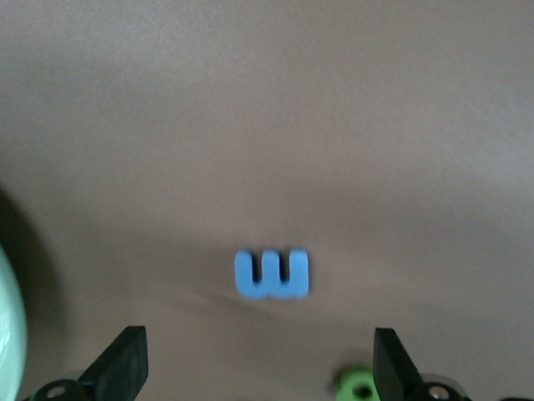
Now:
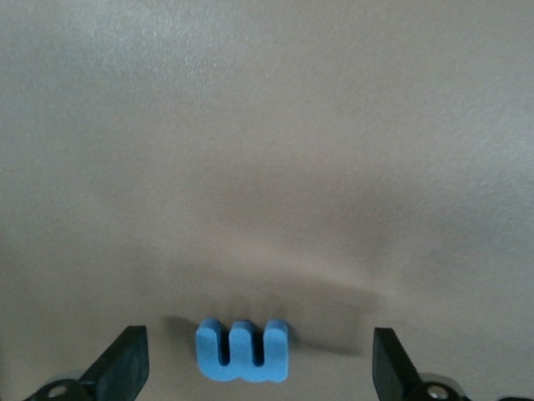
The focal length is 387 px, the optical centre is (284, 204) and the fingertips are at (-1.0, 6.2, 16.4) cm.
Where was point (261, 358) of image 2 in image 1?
[287, 277]
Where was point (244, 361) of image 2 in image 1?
[273, 281]
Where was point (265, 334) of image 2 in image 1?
[290, 257]
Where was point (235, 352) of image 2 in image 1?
[266, 274]
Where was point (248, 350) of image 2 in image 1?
[276, 271]
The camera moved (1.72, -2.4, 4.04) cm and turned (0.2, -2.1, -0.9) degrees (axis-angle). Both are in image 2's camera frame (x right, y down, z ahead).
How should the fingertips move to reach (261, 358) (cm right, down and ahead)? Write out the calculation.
Match in image 1: (287, 277)
Lens distortion: small
Without the rotation = (287, 277) rotated by (-0.2, 2.1, 0.9) degrees = (300, 279)
Disparity in y = 279 - 358 = -79 px
Pixels from centre = 279 - 204 = 75 px
Depth = (focal length · move down - pixels from centre · move ahead) / disparity = (387 · (-2.4) - 75 · 4.04) / (-79) = (-928.8 - 303) / (-79) = -1231.8 / (-79) = 15.6 cm
Right of the camera = (x - centre x) · depth / focal length = (261 - 284) · 15.6 / 387 = -0.9 cm
Down from the camera = (y - centre y) · depth / focal length = (358 - 204) · 15.6 / 387 = 6.2 cm
From the fingertips = (right, down, depth) - fingertips = (-0.9, 6.2, 15.6) - (-1.0, 6.2, 16.4) = (0.1, 0.0, -0.8) cm
If I closed now, would that point be between the fingertips? yes
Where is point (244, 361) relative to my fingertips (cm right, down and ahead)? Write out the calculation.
Match in image 1: (273, 281)
Lens distortion: small
Without the rotation = (273, 281) rotated by (-0.2, 2.1, 0.9) degrees = (286, 282)
Disparity in y = 282 - 361 = -79 px
Pixels from centre = 282 - 204 = 78 px
Depth = (focal length · move down - pixels from centre · move ahead) / disparity = (387 · (-2.4) - 78 · 4.04) / (-79) = (-928.8 - 315.12) / (-79) = -1243.92 / (-79) = 15.7 cm
Right of the camera = (x - centre x) · depth / focal length = (244 - 284) · 15.7 / 387 = -1.6 cm
Down from the camera = (y - centre y) · depth / focal length = (361 - 204) · 15.7 / 387 = 6.4 cm
From the fingertips = (right, down, depth) - fingertips = (-1.6, 6.4, 15.7) - (-1.0, 6.2, 16.4) = (-0.6, 0.2, -0.7) cm
If I closed now, would that point be between the fingertips? yes
